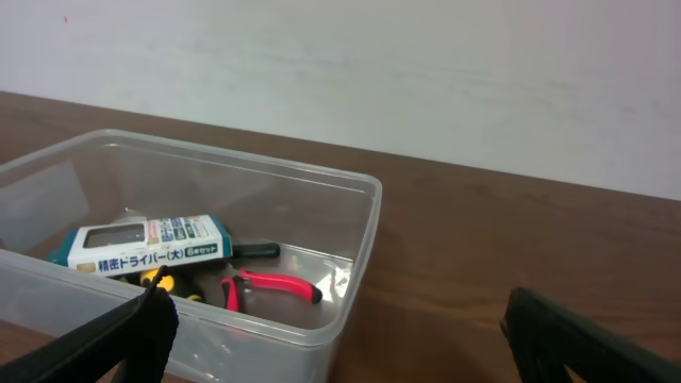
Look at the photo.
how much further forward from the gripper tips to the box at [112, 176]
Say it as you would aloud. Answer: twenty-eight centimetres
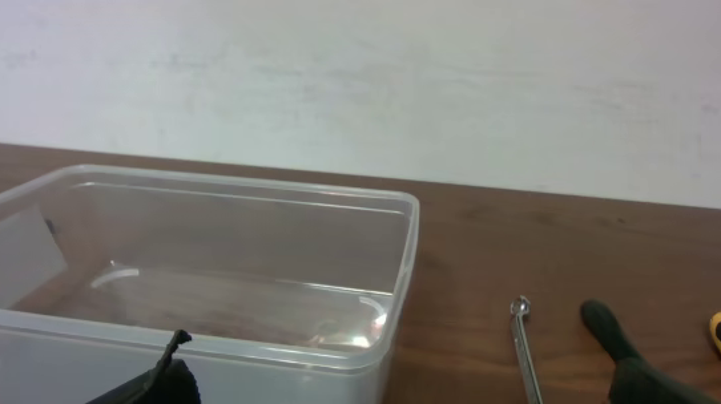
how much further forward from the gripper tips to the box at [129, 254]
Say it as you would aloud. Answer: twenty-eight centimetres
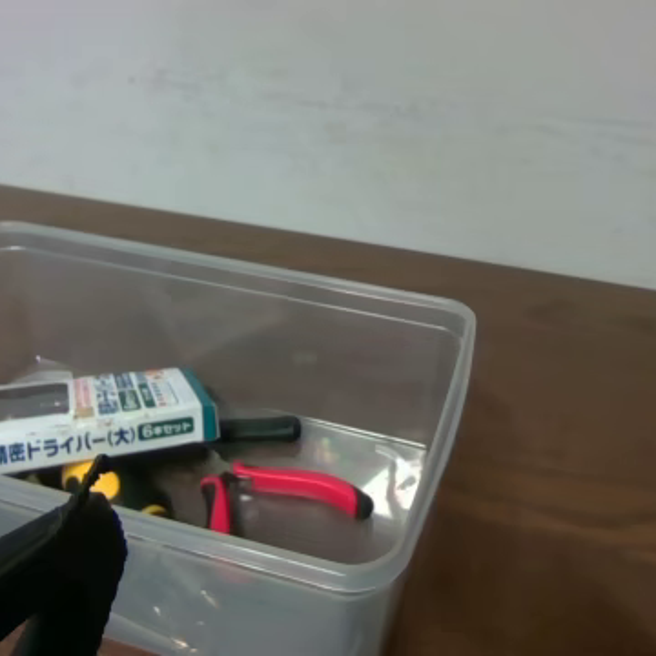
how much further forward from the gripper tips to the box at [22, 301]
Say it as you would aloud. Answer: twenty-eight centimetres
